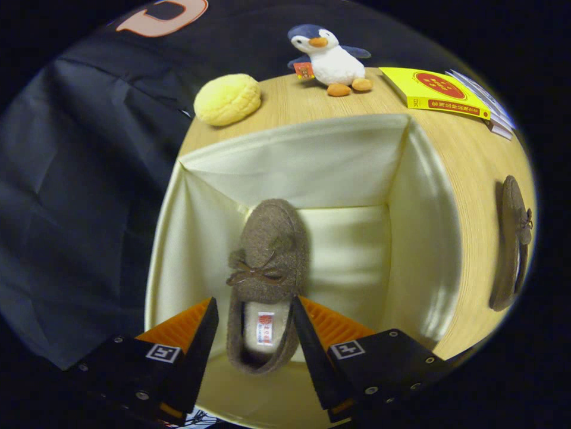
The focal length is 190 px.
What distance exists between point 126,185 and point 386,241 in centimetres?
86.9

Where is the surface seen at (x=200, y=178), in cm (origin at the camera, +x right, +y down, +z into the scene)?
(-8.7, -4.4, 18.7)

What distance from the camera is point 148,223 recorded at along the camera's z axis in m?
0.679

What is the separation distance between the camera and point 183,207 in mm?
163

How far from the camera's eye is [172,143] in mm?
697

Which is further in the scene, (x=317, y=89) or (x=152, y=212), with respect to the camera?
(x=152, y=212)

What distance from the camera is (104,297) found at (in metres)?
0.407

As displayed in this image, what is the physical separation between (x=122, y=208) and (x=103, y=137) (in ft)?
1.171

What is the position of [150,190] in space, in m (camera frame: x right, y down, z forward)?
(-0.585, -0.128, 0.706)

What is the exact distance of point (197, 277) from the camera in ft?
0.561

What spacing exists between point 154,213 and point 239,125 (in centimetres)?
60.3

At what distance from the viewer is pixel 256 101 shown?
1.210 ft

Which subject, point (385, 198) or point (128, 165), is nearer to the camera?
point (385, 198)

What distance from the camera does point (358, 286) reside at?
229mm

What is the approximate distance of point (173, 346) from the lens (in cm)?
6.4

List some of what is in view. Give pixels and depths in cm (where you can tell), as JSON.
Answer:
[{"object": "cream fabric storage box", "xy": [295, 161]}, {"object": "yellow bun-shaped plush", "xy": [226, 99], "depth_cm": 32.5}, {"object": "penguin plush", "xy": [332, 59]}, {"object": "wooden table", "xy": [468, 179]}, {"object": "yellow book", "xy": [433, 92]}]

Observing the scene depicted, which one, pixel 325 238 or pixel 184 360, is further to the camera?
pixel 325 238

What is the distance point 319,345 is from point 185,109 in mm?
948
